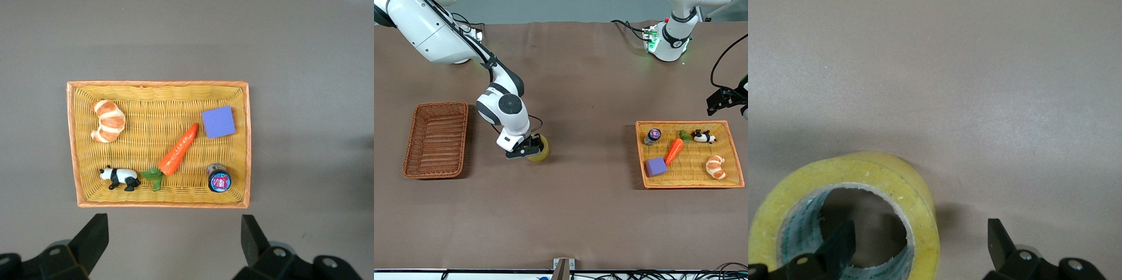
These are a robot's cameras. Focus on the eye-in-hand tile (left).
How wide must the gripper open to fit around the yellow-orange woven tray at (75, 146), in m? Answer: Roughly 0.278 m.
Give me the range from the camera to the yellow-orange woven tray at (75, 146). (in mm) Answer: Roughly 506 mm.
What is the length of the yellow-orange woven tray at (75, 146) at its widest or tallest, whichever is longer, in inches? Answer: Roughly 15.7 in.
